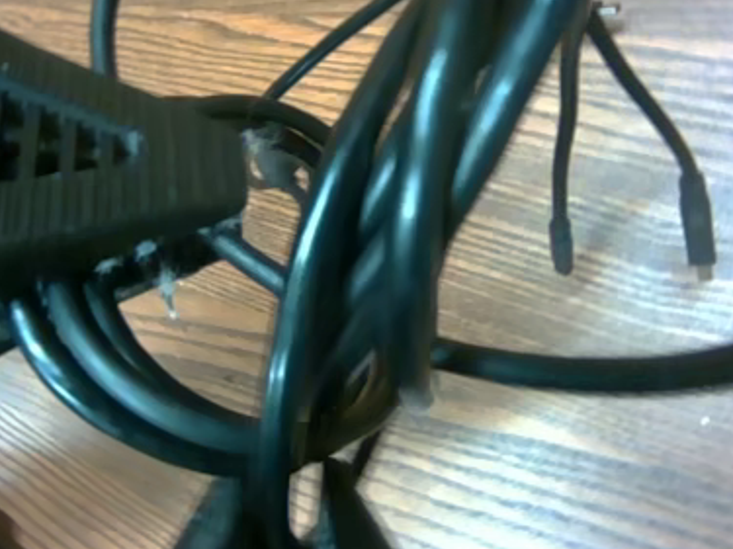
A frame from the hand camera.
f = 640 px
Operator: Give the depth of pixel x=466, y=473 relative to the camera. (Unit: centimetres) Round it.
Robot: Approximately 28 cm.
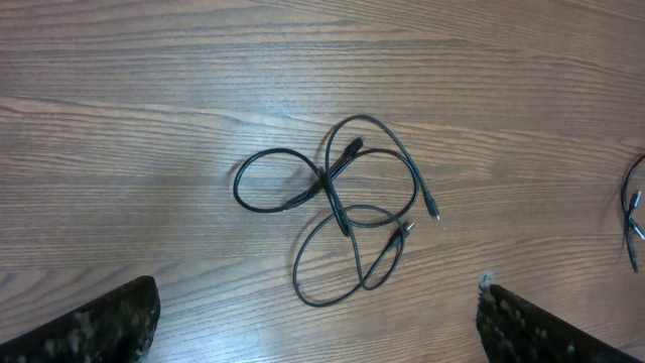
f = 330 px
Operator: Give the depth of pixel x=343, y=122 relative to the camera. (Unit: centimetres) Round it.
Robot: Approximately 40 cm.
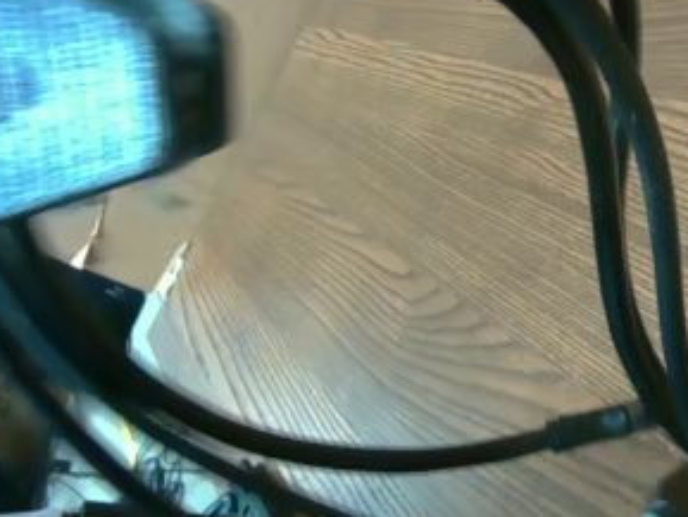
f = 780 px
Operator: Give the depth of pixel x=427, y=449 relative to the camera. (Unit: centimetres) Round it.
Robot: Approximately 46 cm.
